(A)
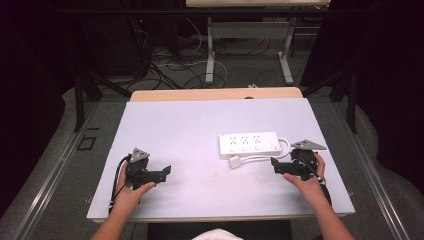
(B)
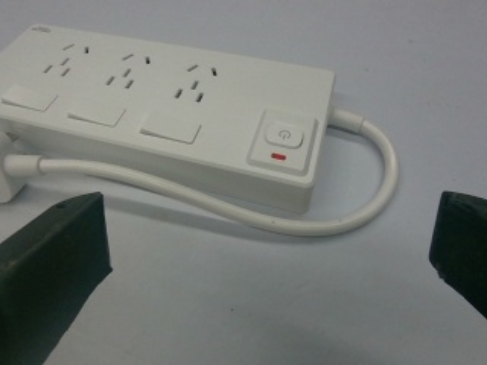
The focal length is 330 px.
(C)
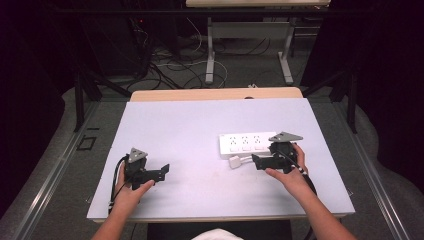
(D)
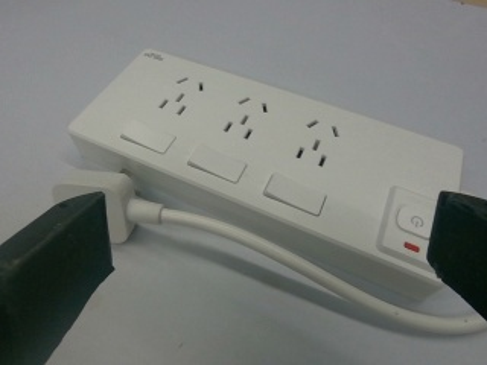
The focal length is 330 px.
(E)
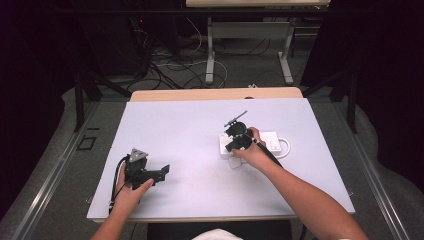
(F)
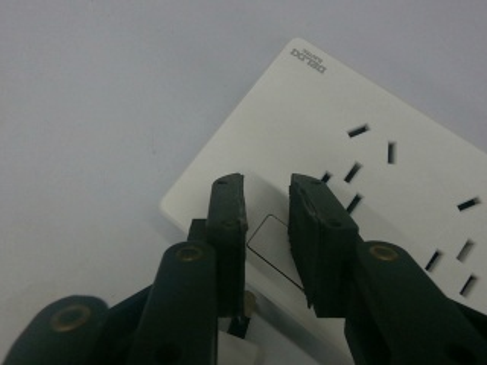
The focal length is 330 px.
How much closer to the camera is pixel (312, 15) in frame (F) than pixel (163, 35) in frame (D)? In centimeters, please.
12.3

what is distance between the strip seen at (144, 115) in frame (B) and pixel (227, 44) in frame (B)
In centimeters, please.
11.0

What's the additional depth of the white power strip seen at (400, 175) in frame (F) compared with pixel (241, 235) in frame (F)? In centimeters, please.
4.0

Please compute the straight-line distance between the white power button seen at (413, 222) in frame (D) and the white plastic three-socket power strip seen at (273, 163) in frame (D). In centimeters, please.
7.4

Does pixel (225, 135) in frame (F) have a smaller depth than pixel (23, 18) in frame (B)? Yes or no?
yes

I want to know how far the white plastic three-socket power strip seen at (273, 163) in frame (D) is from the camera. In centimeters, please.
17.9

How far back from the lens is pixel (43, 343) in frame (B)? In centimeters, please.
6.4

